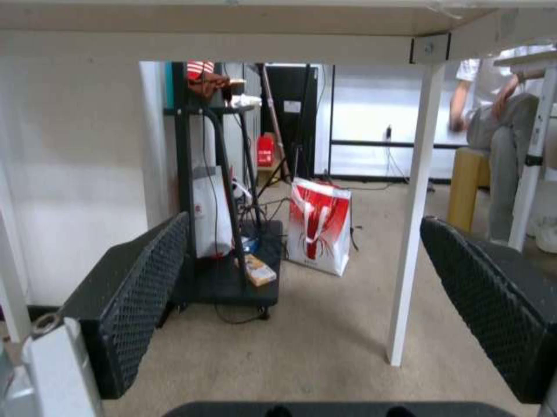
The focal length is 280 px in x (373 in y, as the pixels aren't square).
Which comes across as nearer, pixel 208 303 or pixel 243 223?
pixel 208 303

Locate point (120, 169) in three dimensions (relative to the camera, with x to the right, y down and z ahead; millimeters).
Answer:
(-499, -96, 880)

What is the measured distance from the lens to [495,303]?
0.082 metres

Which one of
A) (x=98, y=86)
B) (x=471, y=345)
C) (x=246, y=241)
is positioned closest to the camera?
(x=98, y=86)

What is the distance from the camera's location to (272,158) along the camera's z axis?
261.3cm

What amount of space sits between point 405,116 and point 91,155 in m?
2.740

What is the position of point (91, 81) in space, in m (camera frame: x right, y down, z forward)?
(-0.554, -0.283, 0.822)

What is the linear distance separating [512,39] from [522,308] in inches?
19.38

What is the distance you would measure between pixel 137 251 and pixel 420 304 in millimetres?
1279

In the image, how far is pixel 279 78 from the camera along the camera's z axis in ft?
8.849

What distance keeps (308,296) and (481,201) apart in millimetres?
1956

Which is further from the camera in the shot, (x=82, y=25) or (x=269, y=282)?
(x=269, y=282)

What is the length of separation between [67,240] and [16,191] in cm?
18.8

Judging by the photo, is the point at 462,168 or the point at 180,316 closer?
the point at 180,316

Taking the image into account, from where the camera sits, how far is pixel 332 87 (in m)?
2.478

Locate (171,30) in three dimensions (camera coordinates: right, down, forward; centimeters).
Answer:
(-24.8, -30.6, 63.7)

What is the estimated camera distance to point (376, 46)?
65.8 centimetres

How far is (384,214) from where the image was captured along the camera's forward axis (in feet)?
6.919

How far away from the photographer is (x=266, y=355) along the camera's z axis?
915 mm

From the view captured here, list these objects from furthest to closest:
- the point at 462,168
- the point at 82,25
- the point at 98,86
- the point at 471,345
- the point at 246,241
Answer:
the point at 462,168 → the point at 246,241 → the point at 471,345 → the point at 98,86 → the point at 82,25

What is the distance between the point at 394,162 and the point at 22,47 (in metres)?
2.860

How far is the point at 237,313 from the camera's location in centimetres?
108.7

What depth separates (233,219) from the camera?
1.041 m
